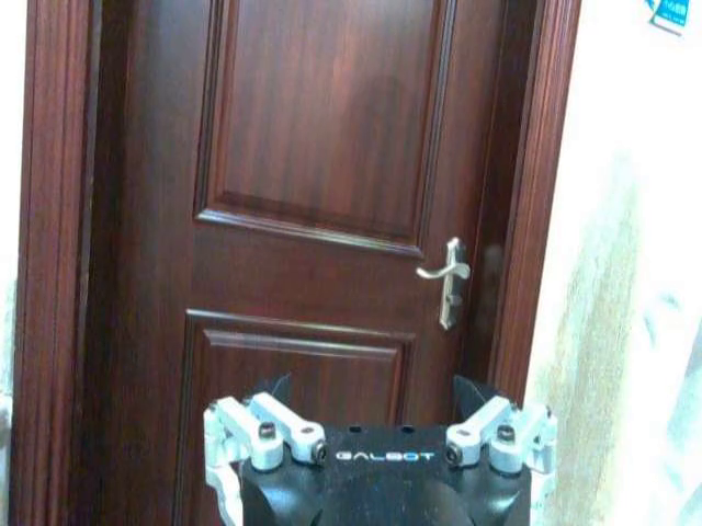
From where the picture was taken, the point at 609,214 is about 72.6 centimeters away.
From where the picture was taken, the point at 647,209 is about 74.6 centimeters away.
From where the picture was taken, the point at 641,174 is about 73.4 centimeters away.
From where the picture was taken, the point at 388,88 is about 69.2 centimeters away.
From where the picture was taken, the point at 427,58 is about 70.6 centimeters away.
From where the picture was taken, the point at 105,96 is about 50.3 centimeters away.
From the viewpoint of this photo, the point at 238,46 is 61.6 centimeters away.
